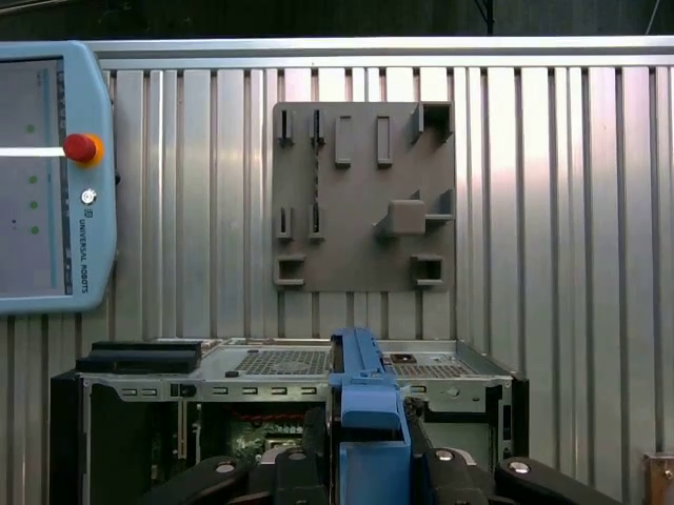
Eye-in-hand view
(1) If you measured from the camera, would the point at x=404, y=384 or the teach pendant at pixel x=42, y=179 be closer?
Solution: That would be the point at x=404, y=384.
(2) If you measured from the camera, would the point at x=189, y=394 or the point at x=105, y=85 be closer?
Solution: That would be the point at x=189, y=394.
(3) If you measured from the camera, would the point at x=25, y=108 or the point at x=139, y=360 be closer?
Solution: That would be the point at x=139, y=360.
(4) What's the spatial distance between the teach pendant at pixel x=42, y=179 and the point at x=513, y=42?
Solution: Around 55.4 cm.
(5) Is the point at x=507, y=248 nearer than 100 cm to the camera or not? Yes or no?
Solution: Yes
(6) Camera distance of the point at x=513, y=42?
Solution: 48.5 cm, roughly.
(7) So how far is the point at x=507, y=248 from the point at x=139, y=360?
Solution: 39.7 cm
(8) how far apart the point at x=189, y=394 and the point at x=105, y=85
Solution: Approximately 35.5 cm.
